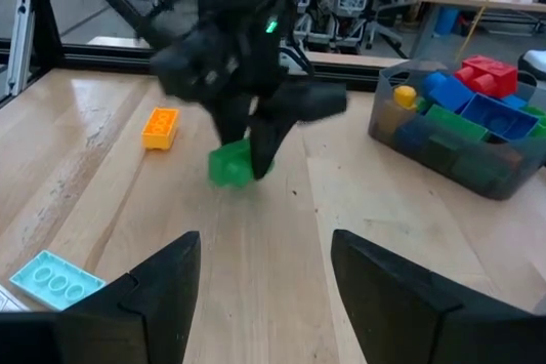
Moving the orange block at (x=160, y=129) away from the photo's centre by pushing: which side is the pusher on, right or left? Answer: right
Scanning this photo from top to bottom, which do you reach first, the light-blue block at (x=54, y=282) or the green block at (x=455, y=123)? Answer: the green block
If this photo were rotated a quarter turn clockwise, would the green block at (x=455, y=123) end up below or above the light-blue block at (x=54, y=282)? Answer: below
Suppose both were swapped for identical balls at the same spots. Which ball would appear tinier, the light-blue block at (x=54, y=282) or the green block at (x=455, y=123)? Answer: the green block
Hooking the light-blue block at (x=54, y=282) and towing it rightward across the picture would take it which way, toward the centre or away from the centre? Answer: toward the centre
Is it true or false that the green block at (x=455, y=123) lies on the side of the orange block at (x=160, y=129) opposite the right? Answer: false
